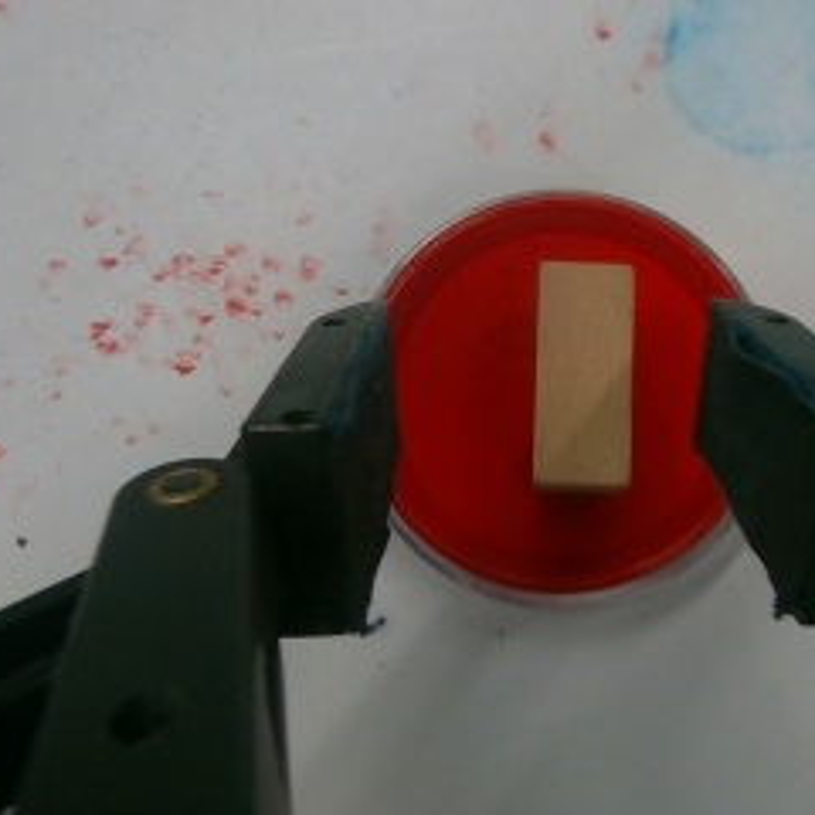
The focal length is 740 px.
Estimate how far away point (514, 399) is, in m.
0.14
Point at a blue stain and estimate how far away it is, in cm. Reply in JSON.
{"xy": [772, 76], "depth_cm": 16.2}
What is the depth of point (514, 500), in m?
0.14
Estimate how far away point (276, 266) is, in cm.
16.1
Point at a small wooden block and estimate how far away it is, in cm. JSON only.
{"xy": [589, 378], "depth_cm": 11.0}
